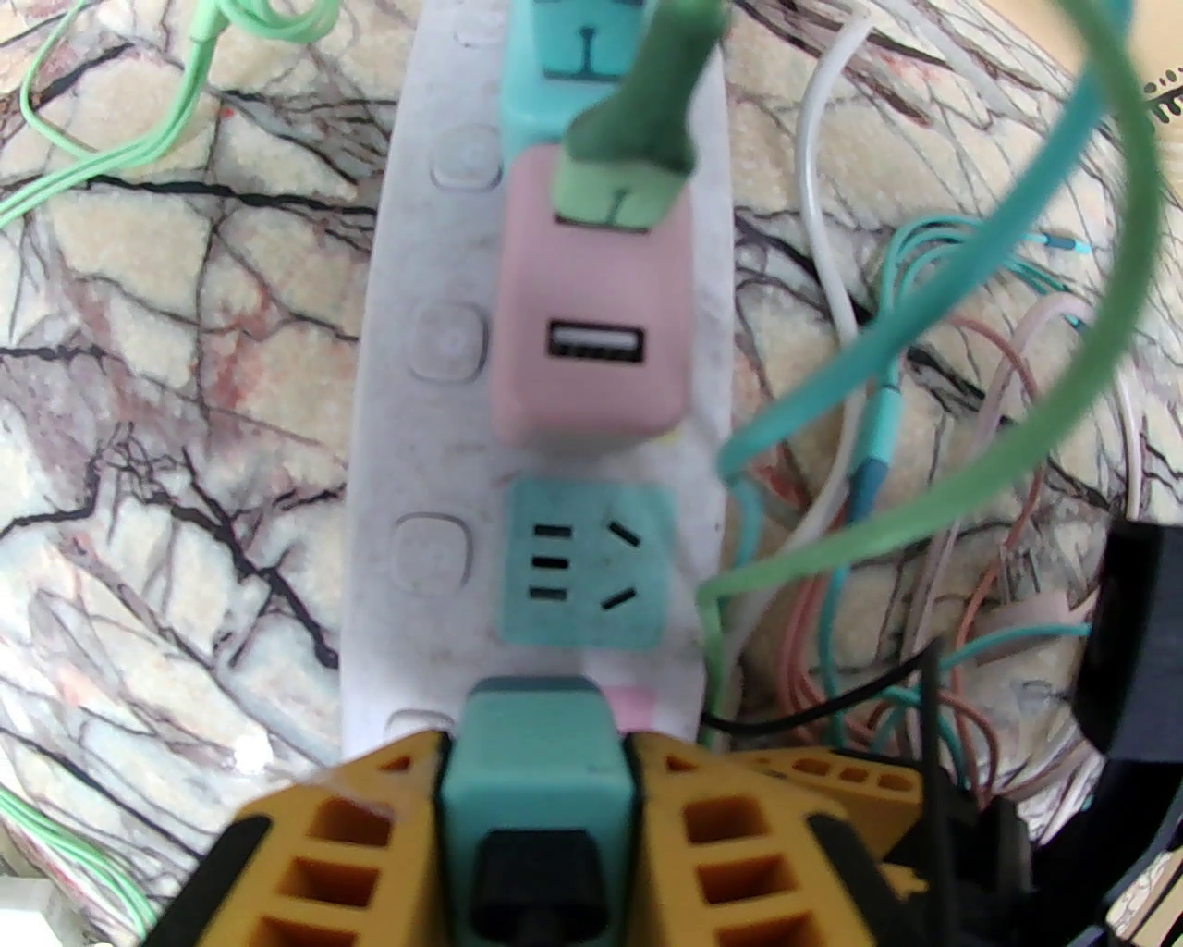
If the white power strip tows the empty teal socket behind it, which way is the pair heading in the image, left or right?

left

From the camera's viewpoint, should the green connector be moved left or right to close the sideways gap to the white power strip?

left

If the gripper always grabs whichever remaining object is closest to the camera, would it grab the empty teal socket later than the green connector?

yes

